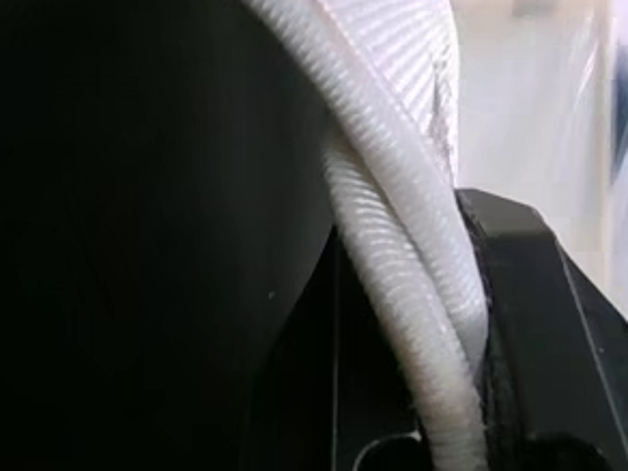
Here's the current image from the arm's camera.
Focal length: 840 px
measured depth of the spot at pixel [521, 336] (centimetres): 6.4
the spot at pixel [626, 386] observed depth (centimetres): 6.3
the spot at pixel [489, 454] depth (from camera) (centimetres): 6.3
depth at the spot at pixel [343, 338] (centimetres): 6.8
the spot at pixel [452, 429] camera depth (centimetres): 6.2
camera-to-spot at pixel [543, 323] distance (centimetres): 6.5
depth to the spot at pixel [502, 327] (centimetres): 6.5
